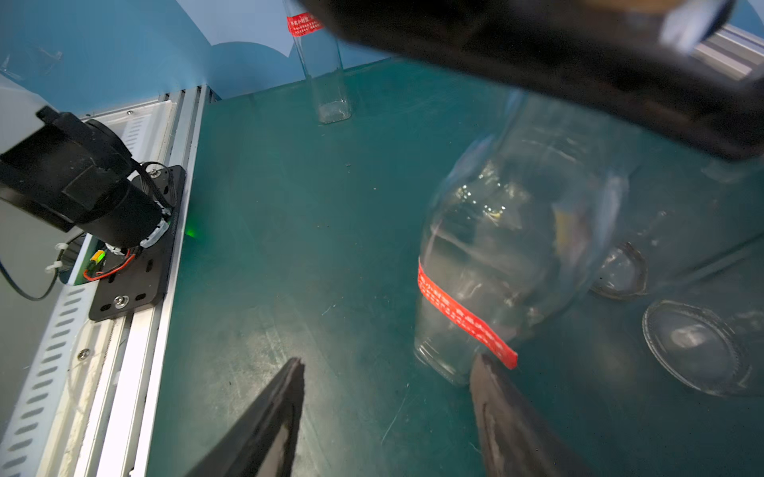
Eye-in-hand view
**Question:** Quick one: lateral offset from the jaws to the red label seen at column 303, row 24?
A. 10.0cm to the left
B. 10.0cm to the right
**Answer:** A

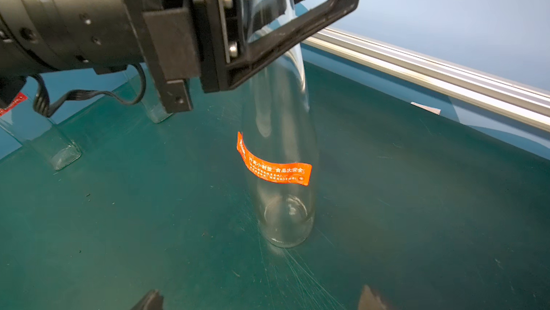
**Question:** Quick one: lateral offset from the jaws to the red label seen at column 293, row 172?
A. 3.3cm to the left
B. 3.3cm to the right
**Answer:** B

